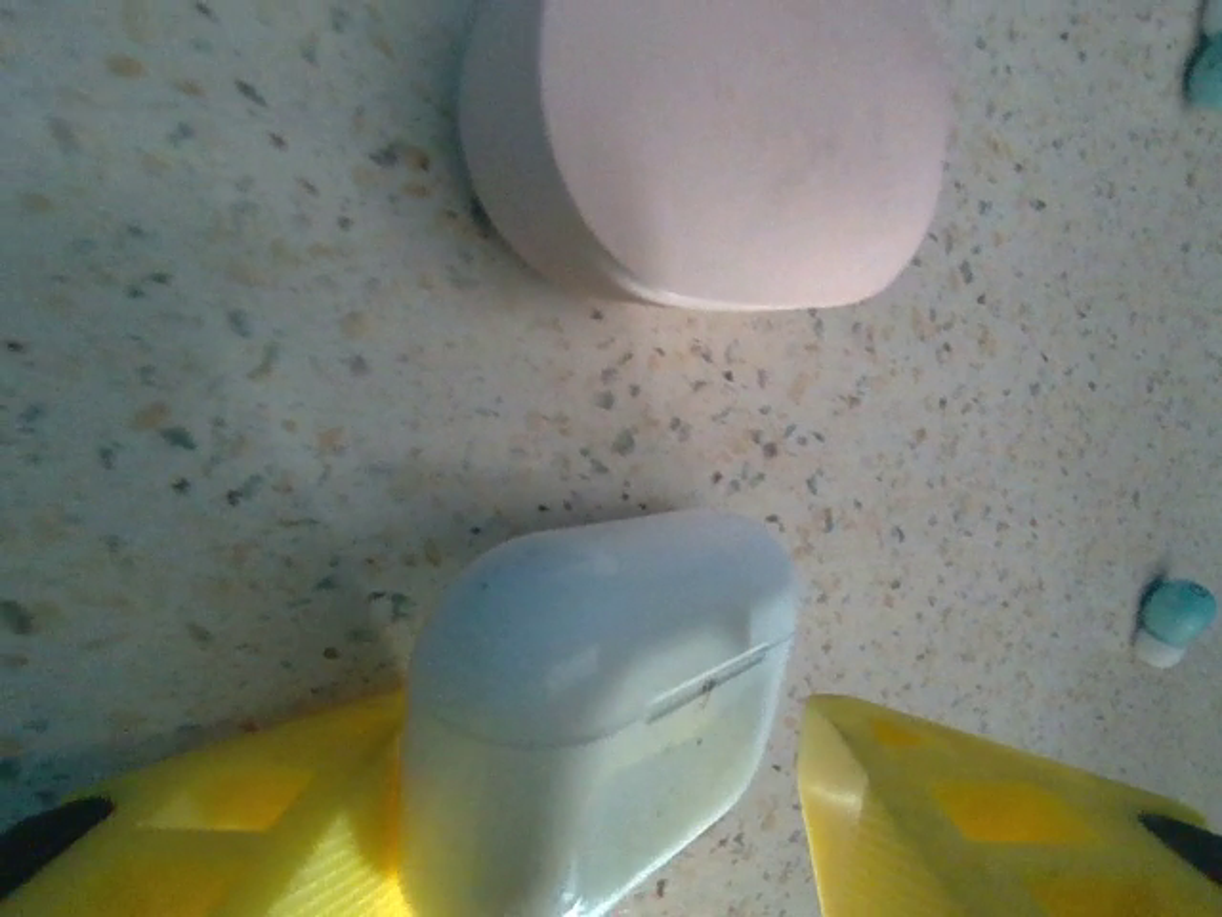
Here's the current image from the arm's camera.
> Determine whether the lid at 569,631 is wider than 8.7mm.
yes
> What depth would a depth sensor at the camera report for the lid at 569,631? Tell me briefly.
68mm, roughly.
